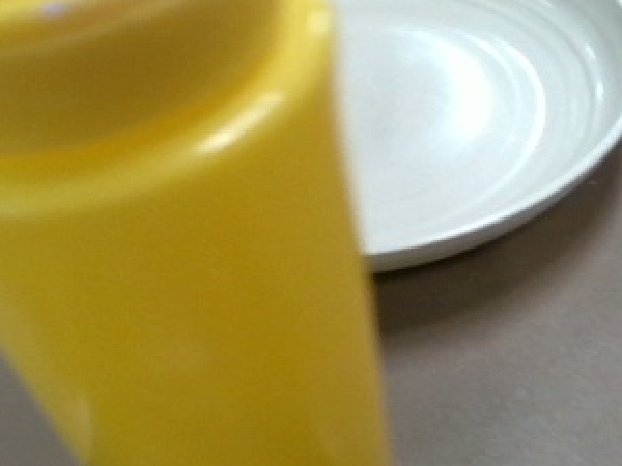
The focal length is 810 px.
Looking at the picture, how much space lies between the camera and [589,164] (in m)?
0.213

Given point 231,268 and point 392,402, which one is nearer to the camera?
point 231,268

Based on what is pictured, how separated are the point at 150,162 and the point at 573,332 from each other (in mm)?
171

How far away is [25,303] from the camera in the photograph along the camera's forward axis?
0.223ft

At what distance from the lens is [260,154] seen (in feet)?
0.234

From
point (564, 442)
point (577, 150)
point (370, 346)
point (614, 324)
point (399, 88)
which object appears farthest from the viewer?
point (399, 88)

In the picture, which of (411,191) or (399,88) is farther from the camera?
(399,88)

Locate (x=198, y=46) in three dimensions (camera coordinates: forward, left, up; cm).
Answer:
(6.6, 0.9, 1.5)

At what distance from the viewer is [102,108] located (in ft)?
0.214

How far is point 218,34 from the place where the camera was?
0.068m

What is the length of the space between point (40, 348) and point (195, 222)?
0.021 meters

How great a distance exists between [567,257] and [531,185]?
2.3 cm

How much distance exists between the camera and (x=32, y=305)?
0.223ft

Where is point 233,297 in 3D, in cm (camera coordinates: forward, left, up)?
(7.3, 0.7, -0.6)

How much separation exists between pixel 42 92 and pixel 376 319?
0.165 meters

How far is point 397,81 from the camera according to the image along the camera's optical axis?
288mm

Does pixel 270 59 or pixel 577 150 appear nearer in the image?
pixel 270 59

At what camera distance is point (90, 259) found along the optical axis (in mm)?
65

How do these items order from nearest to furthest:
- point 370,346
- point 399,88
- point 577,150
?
point 370,346
point 577,150
point 399,88

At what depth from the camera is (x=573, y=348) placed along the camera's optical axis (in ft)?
0.678

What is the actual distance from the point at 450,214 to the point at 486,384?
52 millimetres

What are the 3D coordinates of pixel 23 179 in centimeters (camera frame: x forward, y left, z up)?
(6.2, 2.2, 0.4)
